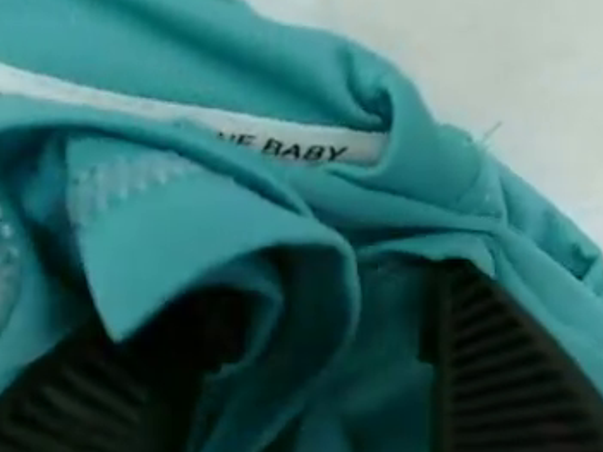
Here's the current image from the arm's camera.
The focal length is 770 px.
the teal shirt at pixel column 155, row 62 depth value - 11.8 cm
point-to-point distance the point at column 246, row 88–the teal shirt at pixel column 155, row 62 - 1.5 cm
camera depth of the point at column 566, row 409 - 9.4 cm
